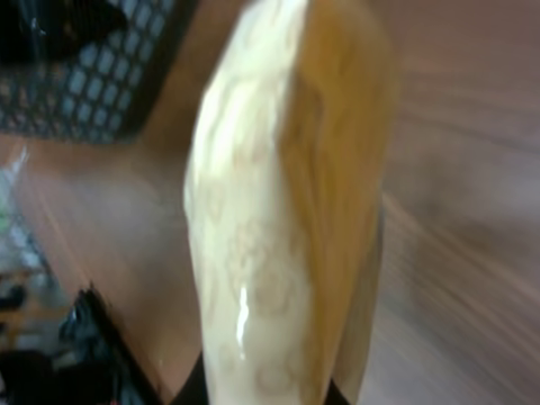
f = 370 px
real distance point (470, 377) to point (396, 246):
111 millimeters.
distance from camera to point (451, 198):
295 millimeters.
camera range to point (470, 377):
272 millimeters.
depth reading for point (462, 74):
301 millimeters.
point-to-point distance point (462, 74)–point (451, 198):
104 millimeters.
distance camera to point (514, 191):
270 millimeters.
